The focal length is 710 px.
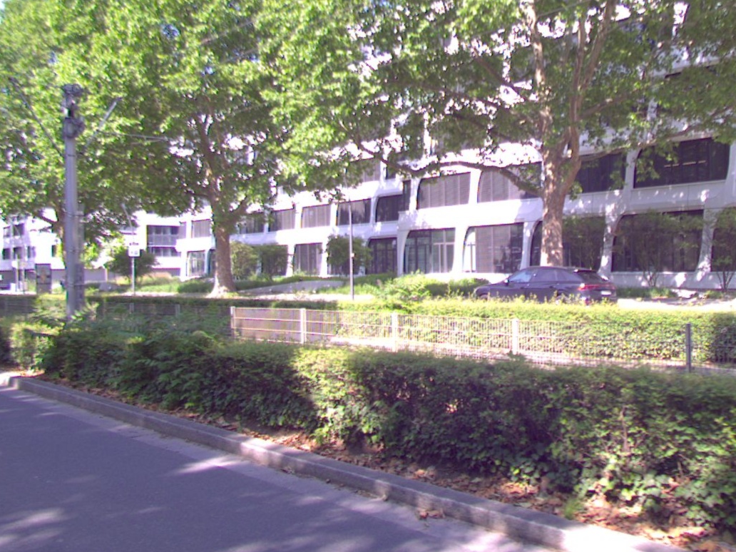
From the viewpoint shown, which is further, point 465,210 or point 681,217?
point 465,210

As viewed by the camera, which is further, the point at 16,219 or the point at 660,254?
the point at 16,219

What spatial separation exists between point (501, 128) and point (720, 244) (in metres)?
11.1

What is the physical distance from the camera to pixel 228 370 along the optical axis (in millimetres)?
8119

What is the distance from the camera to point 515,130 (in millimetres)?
29831

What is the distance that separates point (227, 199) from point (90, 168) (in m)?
8.13

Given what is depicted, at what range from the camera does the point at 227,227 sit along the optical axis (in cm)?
4712

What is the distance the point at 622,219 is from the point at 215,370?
3340 cm

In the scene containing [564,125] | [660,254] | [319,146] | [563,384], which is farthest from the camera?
[660,254]

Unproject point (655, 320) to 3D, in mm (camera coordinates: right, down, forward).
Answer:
(4699, 718, 11079)

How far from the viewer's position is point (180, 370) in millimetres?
8486

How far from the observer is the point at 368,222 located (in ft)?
210

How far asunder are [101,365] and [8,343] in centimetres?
392

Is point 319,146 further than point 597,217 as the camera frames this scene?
No

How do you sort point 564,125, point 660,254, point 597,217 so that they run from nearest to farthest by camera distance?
point 564,125, point 660,254, point 597,217

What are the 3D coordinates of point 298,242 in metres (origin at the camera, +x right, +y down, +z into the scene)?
(-6.51, -3.17, 71.71)

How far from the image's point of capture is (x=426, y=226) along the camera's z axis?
49.2 meters

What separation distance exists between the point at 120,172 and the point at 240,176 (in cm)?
1075

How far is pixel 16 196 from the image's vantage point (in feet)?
198

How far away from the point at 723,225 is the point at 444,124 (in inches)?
540

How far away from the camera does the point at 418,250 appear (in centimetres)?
5053

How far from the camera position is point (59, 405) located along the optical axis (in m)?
9.95

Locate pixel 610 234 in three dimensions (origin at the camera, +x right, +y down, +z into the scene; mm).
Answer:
(13344, -2185, 37649)
